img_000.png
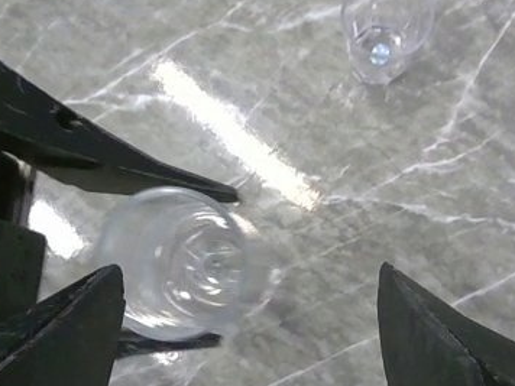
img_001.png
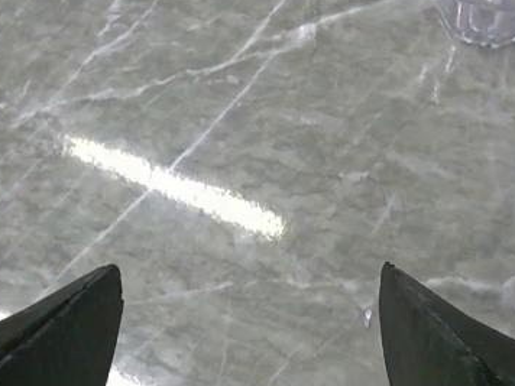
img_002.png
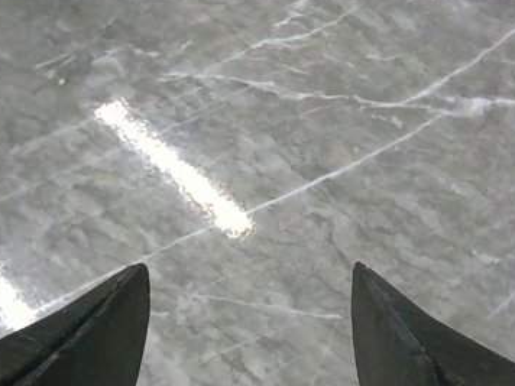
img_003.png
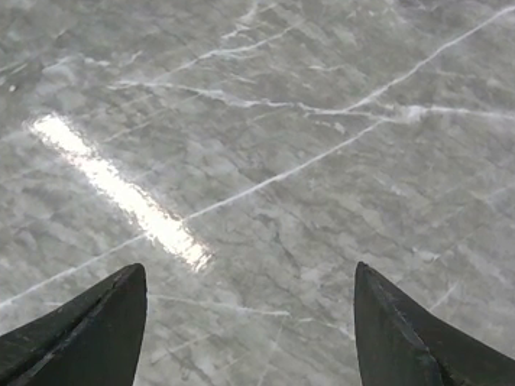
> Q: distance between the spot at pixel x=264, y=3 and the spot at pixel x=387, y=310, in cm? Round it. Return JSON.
{"answer_cm": 36}
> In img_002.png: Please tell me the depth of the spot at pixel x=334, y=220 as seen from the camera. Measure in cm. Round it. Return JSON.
{"answer_cm": 36}
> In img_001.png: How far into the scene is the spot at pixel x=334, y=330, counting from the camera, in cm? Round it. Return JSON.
{"answer_cm": 33}
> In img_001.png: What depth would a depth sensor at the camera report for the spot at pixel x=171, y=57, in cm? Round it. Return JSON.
{"answer_cm": 39}
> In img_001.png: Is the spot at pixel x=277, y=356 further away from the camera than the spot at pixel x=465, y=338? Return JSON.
{"answer": true}
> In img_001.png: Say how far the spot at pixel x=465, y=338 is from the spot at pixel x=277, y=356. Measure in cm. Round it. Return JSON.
{"answer_cm": 25}
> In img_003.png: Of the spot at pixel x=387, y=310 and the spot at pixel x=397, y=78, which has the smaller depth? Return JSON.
{"answer": "spot at pixel x=387, y=310"}
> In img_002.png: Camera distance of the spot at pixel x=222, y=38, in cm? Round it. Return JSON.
{"answer_cm": 40}
